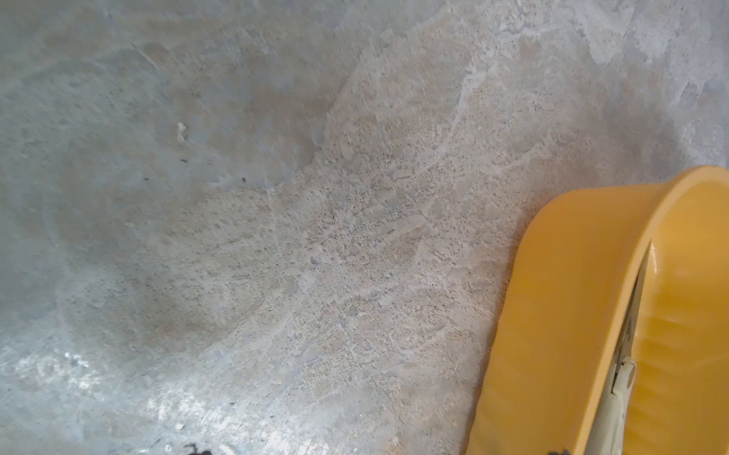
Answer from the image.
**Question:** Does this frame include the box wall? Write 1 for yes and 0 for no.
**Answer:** 1

